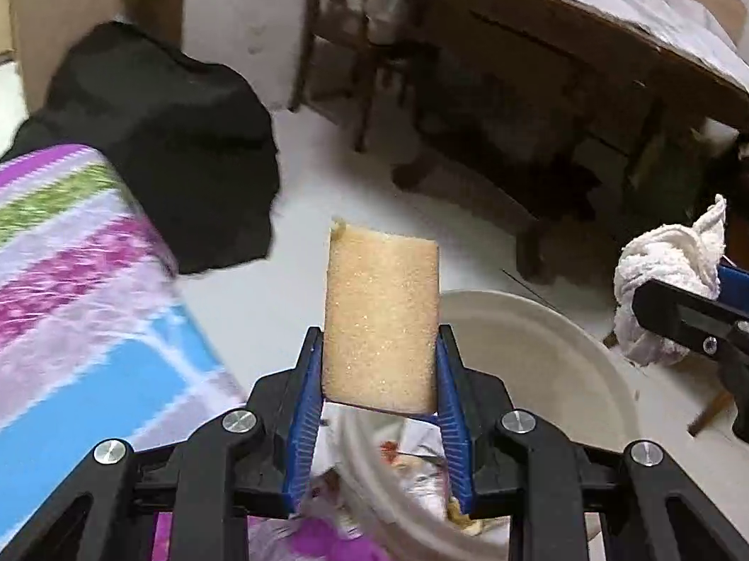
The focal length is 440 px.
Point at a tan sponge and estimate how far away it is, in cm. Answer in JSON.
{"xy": [381, 319], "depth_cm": 11.0}
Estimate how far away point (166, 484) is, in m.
0.063
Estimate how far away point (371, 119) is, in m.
1.816
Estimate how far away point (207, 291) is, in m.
0.944
